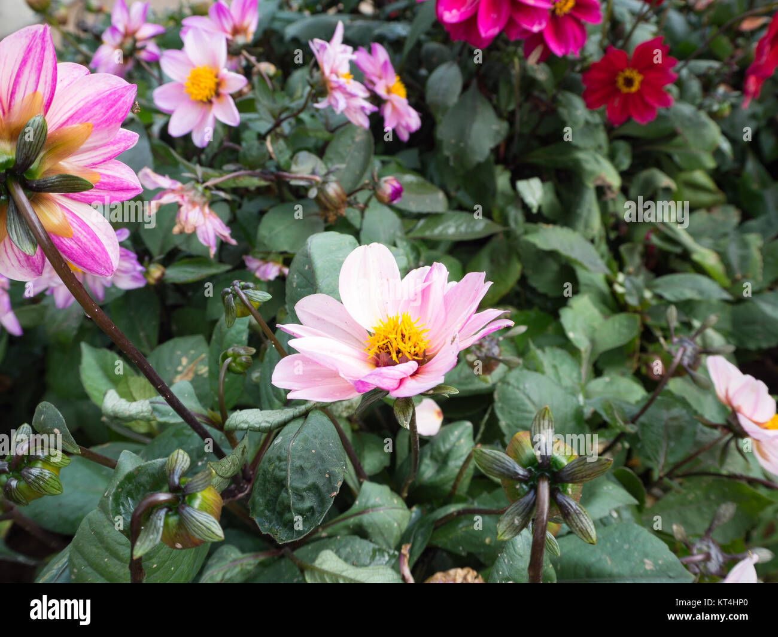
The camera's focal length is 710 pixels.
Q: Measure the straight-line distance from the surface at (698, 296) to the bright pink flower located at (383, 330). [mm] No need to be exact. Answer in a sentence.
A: The surface at (698, 296) and the bright pink flower located at (383, 330) are 298 mm apart.
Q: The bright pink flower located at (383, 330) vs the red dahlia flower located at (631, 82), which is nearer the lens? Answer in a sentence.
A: When the bright pink flower located at (383, 330) and the red dahlia flower located at (631, 82) are compared by distance to the camera, the closer is the bright pink flower.
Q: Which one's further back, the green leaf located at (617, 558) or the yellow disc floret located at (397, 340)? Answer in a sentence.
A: Measured from the camera, the farther of the green leaf located at (617, 558) and the yellow disc floret located at (397, 340) is the green leaf.
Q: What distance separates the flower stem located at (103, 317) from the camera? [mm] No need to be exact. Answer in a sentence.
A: The flower stem located at (103, 317) has a depth from the camera of 223 mm.
